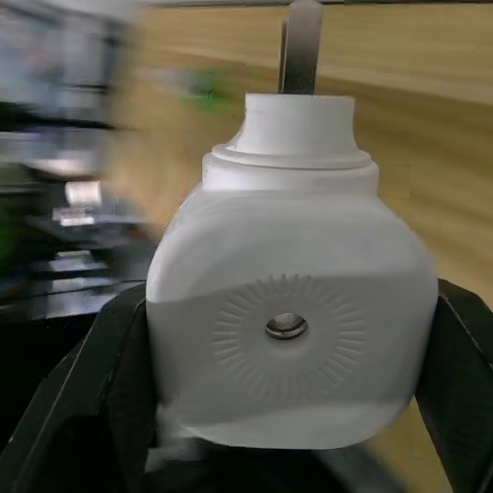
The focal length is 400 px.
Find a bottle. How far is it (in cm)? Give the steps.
Position in the image: (292, 290)
Edge pixels: (292, 95), (292, 448)
Apparent span = 448 - 95 = 353 px
Real span ≈ 7.0 cm
Depth = focal length * real span / apparent span = 400 * 7.0 / 353 = 7.9 cm
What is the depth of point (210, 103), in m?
0.409
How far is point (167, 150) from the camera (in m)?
0.466
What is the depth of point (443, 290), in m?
0.081
